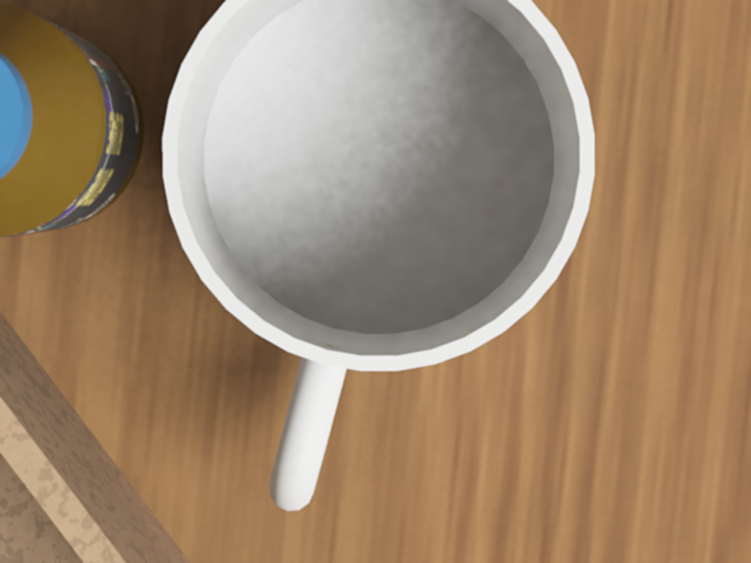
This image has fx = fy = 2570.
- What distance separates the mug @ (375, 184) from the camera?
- 61.9 cm.
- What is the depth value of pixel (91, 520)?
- 55.1 cm.
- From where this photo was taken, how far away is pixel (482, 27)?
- 61.8 cm.
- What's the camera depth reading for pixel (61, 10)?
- 62.2 cm.
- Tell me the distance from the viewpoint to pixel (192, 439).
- 62.6 cm.
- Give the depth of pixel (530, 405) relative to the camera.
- 62.5 cm.
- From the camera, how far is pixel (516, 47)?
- 61.0 cm.
